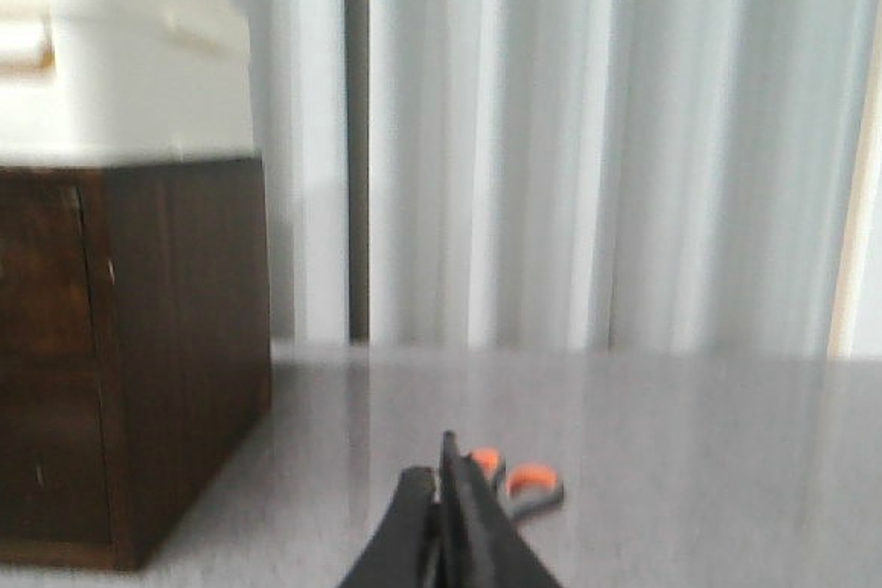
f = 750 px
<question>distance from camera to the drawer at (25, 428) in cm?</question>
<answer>39 cm.</answer>
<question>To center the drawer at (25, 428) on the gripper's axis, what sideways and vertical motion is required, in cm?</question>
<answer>21 cm left, 12 cm down.</answer>
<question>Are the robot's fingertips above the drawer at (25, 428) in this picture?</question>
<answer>No.</answer>
